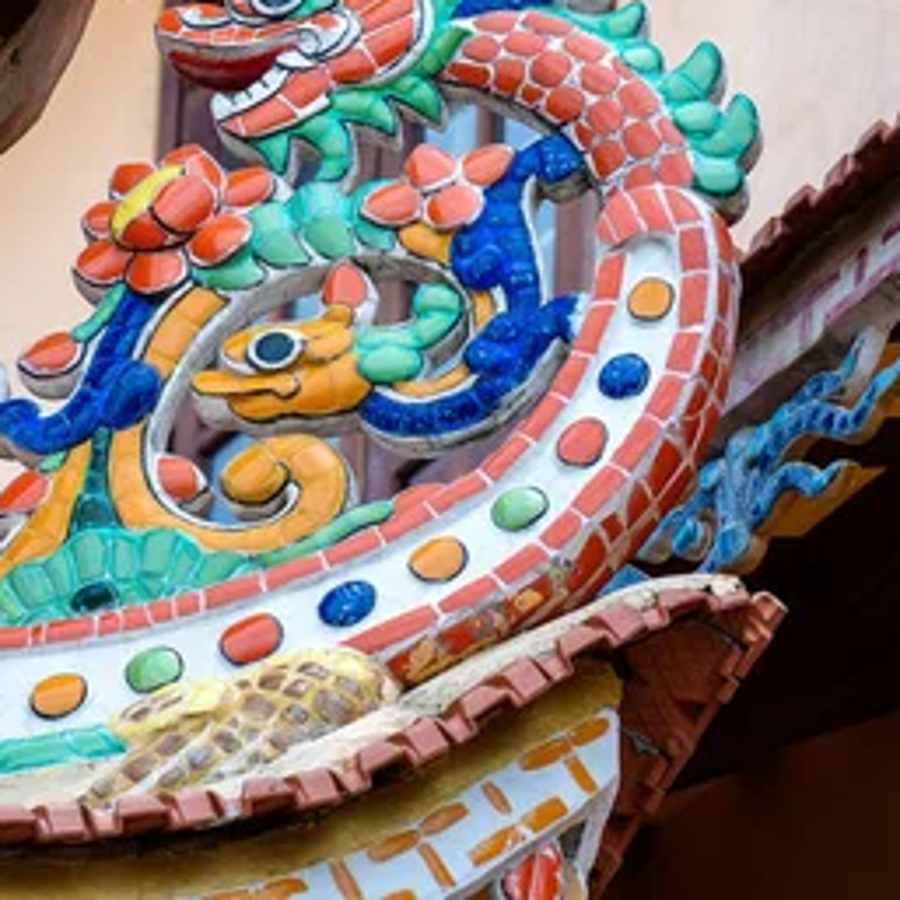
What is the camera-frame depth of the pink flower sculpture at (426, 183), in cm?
668.8
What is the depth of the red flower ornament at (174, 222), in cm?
673.8
